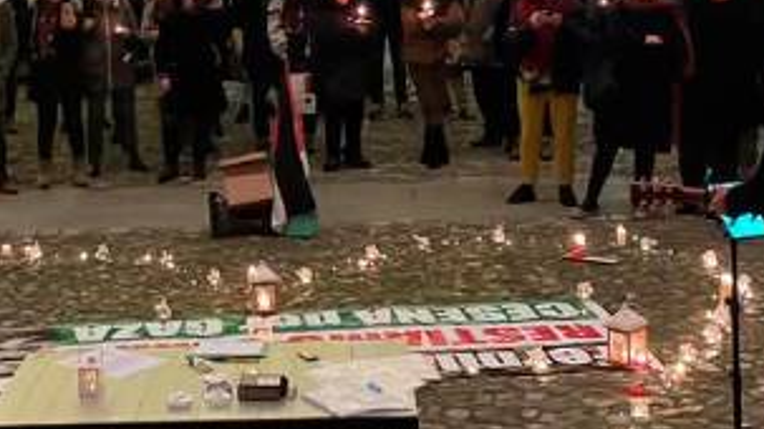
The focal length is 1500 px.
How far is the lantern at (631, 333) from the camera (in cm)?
644.5
